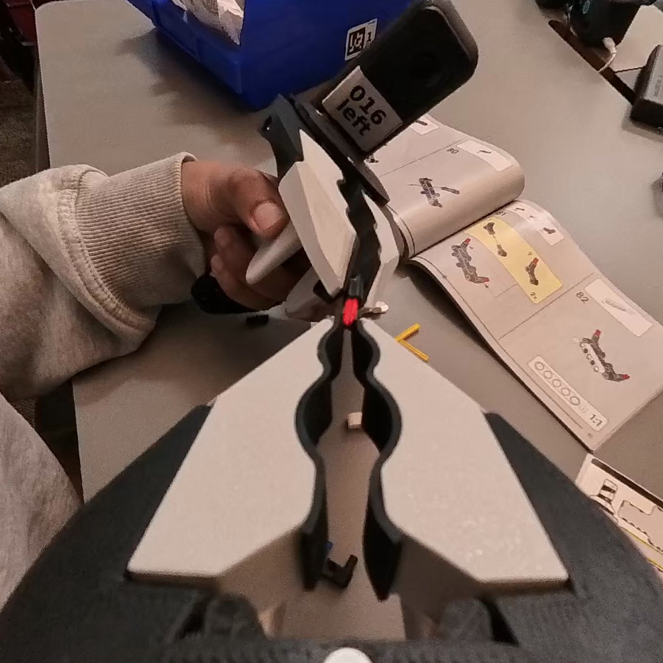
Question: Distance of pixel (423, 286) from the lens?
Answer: Estimated at 35.7 centimetres.

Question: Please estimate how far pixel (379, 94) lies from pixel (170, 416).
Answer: roughly 22.6 centimetres

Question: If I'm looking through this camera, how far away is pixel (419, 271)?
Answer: I'd say 36.5 centimetres.

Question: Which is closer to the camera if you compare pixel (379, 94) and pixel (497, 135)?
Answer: Pixel (379, 94) is closer to the camera.

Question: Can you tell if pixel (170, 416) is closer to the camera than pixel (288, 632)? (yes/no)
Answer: No

